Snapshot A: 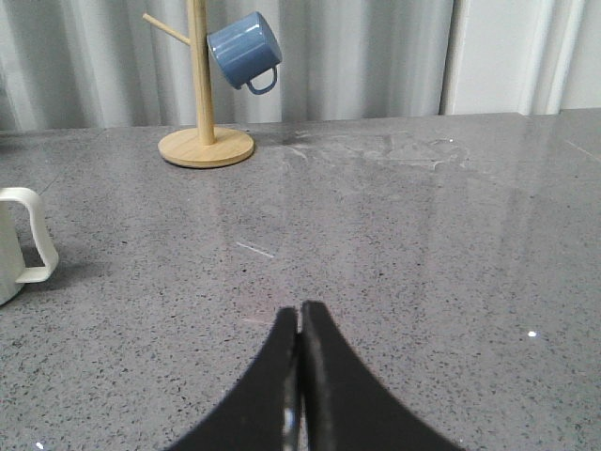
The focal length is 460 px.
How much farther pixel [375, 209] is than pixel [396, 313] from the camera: 5.8 in.
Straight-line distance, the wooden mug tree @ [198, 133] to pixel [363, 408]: 24.3 in.
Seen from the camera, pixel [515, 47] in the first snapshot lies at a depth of 28.6 in.
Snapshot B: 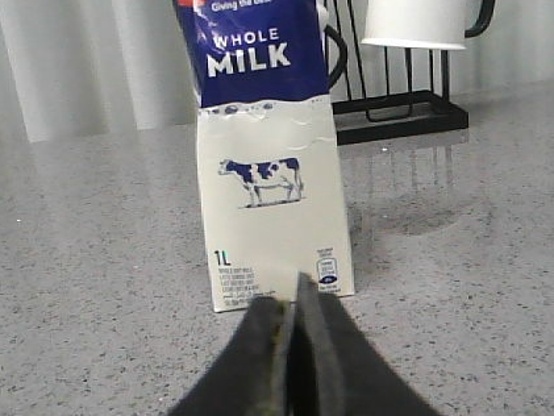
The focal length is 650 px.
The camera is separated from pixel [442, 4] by 21.3 in.
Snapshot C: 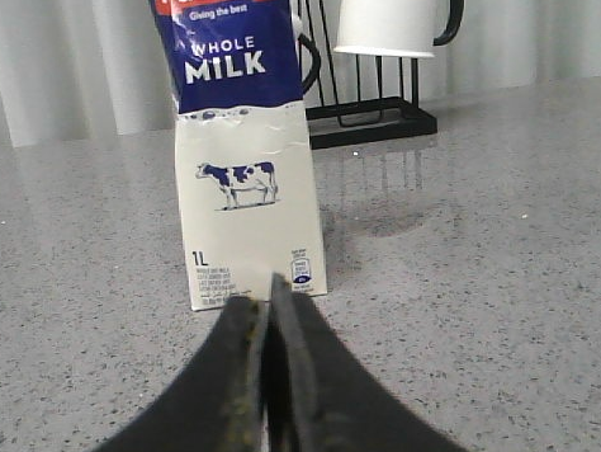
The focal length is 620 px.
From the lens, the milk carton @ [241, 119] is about 11.5 in away.
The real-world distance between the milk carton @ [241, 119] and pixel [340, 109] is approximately 17.6 in.
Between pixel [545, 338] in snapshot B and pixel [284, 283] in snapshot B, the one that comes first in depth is pixel [545, 338] in snapshot B.
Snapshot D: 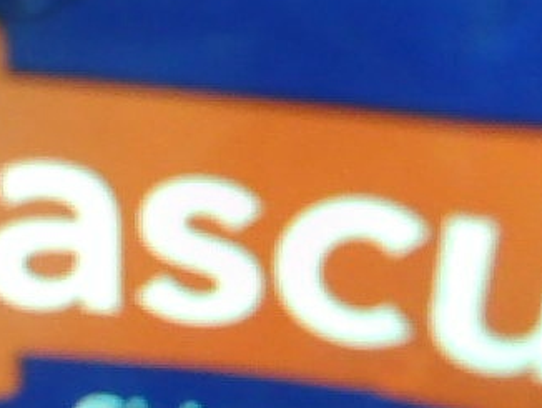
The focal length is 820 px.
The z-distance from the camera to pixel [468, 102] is 1.4 in.
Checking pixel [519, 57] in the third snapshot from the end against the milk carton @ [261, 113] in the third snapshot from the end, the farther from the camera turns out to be pixel [519, 57] in the third snapshot from the end.
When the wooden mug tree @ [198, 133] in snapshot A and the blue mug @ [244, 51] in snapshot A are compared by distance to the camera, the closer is the blue mug.
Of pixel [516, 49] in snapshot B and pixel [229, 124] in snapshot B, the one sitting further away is pixel [516, 49] in snapshot B.
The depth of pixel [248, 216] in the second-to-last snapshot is 12.3 in.
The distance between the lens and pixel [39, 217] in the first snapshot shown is 13.2 in.
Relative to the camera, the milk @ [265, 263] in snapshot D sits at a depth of 1.5 in.
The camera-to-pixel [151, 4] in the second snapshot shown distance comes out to 28.7 in.
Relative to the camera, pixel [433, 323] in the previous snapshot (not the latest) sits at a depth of 12.2 in.
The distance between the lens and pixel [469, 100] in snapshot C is 29.5 in.
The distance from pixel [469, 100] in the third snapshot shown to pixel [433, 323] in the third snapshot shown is 19.7 in.
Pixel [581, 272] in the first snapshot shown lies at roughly 14.5 in from the camera.
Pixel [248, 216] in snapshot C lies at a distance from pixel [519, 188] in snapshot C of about 9.5 in.
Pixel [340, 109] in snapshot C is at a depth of 28.5 in.
